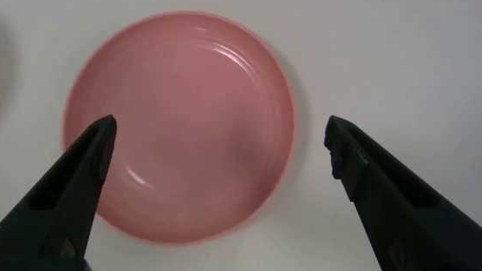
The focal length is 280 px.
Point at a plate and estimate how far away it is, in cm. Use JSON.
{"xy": [179, 127], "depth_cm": 22.3}
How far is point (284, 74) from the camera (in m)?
0.200
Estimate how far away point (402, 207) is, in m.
0.076
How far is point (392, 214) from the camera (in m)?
0.081
